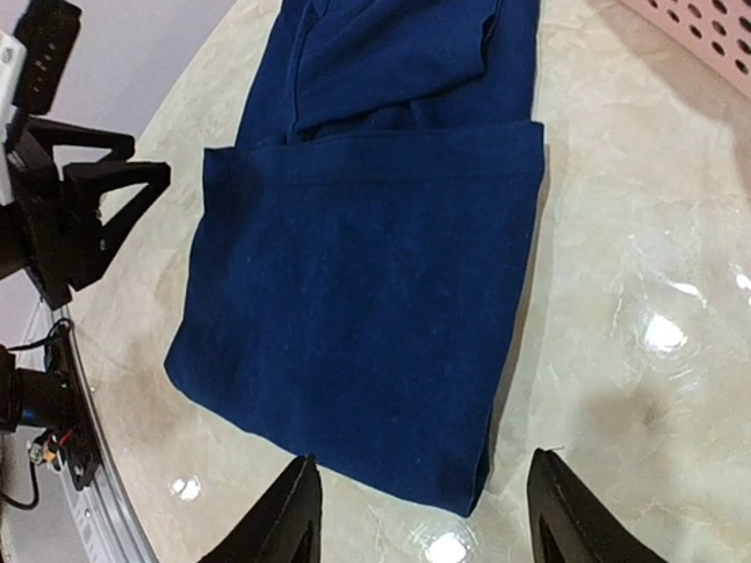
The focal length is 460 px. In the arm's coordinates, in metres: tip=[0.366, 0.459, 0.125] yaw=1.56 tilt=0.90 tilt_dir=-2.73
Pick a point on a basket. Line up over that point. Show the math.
Basket: at (720, 16)
Going straight down, the gripper lands at: (542, 436)
Offset right in the picture ≈ 0.113 m
Offset up in the picture ≈ 0.156 m
Picture right, in the arm's axes = (cos(yaw), sin(yaw)) = (cos(1.56), sin(1.56)) = (0.011, 1.000)
Picture up, in the arm's axes = (-sin(yaw), cos(yaw)) = (-1.000, 0.011)
Move = offset right * picture right + offset up * picture up = 0.113 * (0.011, 1.000) + 0.156 * (-1.000, 0.011) = (-0.155, 0.115) m
New position = tip + move = (0.366, 0.459) + (-0.155, 0.115) = (0.211, 0.574) m
Distance to move = sqrt((-0.155)^2 + 0.115^2) = 0.193 m
Lined up before the move (within 0.02 m)? 0.193 >= 0.02, so no
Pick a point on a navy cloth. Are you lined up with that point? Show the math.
Navy cloth: at (360, 248)
Going straight down, the gripper lands at: (542, 436)
Offset right in the picture ≈ -0.088 m
Offset up in the picture ≈ 0.100 m
Picture right, in the arm's axes = (cos(yaw), sin(yaw)) = (cos(1.56), sin(1.56)) = (0.011, 1.000)
Picture up, in the arm's axes = (-sin(yaw), cos(yaw)) = (-1.000, 0.011)
Move = offset right * picture right + offset up * picture up = -0.088 * (0.011, 1.000) + 0.100 * (-1.000, 0.011) = (-0.101, -0.087) m
New position = tip + move = (0.366, 0.459) + (-0.101, -0.087) = (0.265, 0.372) m
Distance to move = sqrt((-0.101)^2 + (-0.087)^2) = 0.133 m
Lined up (within 0.02 m)? 0.133 >= 0.02, so no
